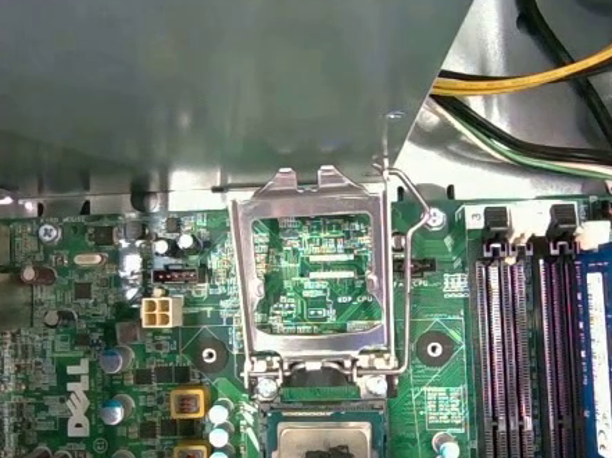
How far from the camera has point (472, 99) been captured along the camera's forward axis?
0.20m

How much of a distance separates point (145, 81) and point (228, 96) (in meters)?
0.02

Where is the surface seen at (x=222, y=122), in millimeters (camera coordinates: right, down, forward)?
(-18, -23, 122)

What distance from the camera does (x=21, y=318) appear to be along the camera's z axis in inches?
7.12

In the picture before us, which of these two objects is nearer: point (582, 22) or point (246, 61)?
point (246, 61)

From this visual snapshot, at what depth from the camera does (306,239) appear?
18.6 cm

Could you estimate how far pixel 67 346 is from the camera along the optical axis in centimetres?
18.5

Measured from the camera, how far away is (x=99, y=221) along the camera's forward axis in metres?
0.19

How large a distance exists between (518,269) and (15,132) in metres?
0.15

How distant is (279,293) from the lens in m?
0.18

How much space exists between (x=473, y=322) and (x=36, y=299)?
149 millimetres

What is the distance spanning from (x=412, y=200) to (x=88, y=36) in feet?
0.42

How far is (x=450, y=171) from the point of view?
194 millimetres

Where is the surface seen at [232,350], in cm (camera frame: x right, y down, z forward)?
(-2.5, 4.1, 18.3)

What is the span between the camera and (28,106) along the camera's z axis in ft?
0.35

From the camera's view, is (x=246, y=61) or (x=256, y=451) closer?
(x=246, y=61)

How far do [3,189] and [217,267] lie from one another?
0.08 meters

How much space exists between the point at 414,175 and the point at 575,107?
0.06 m

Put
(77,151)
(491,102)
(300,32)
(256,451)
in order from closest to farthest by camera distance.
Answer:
(300,32)
(77,151)
(256,451)
(491,102)

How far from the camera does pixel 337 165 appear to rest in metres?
0.17

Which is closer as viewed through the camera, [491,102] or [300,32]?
[300,32]

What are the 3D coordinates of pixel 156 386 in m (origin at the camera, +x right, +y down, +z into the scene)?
(-0.051, 0.053, 0.182)

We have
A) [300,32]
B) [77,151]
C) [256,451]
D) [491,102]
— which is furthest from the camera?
[491,102]
